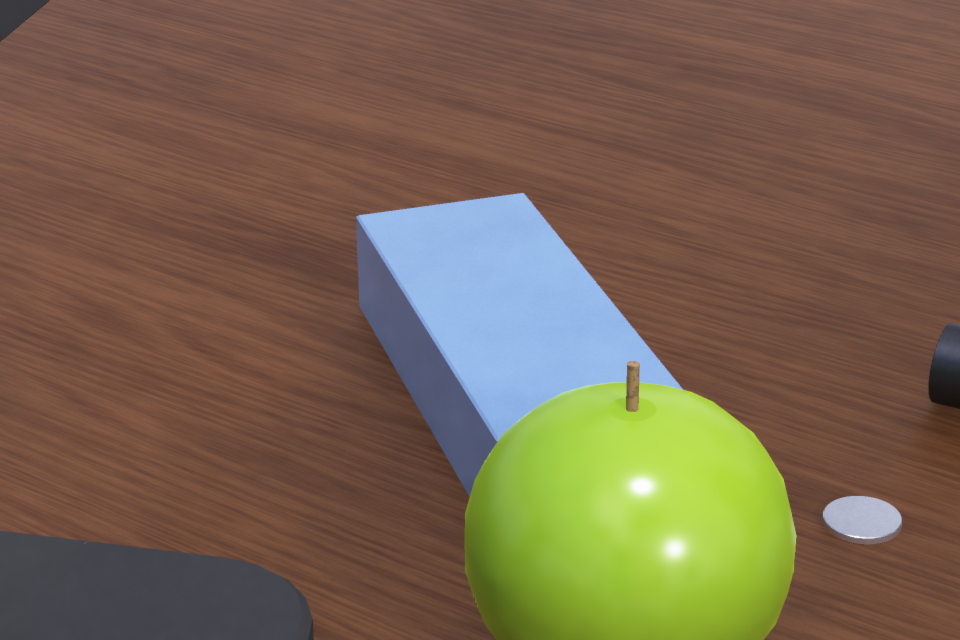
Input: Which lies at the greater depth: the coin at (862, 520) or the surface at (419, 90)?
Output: The surface at (419, 90)
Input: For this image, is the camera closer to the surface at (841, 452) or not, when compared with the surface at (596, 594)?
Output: No
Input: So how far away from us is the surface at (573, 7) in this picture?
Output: 82.6 cm
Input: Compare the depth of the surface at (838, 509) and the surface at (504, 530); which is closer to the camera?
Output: The surface at (504, 530)
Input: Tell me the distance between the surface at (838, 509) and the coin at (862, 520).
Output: 0.7 cm
